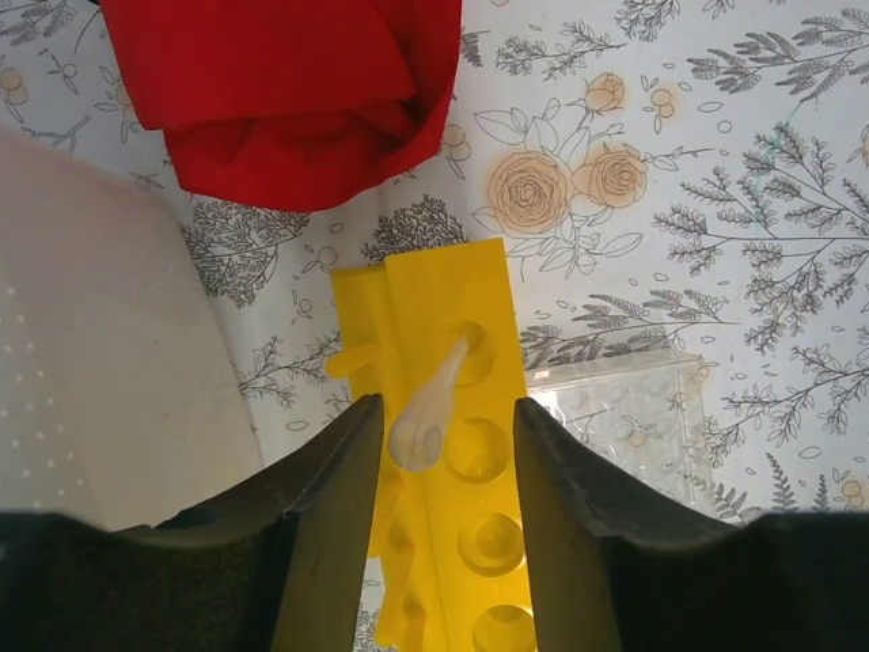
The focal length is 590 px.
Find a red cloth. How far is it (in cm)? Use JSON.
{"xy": [292, 88], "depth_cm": 22.8}
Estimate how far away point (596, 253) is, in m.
0.274
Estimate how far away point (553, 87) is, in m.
0.270
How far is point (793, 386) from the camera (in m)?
0.276
